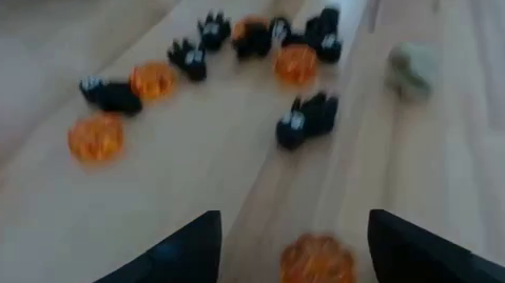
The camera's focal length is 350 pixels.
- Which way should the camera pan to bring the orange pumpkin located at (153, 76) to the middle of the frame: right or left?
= left
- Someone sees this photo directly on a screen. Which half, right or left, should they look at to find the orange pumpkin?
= left
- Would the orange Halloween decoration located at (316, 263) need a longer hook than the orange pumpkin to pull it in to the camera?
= no
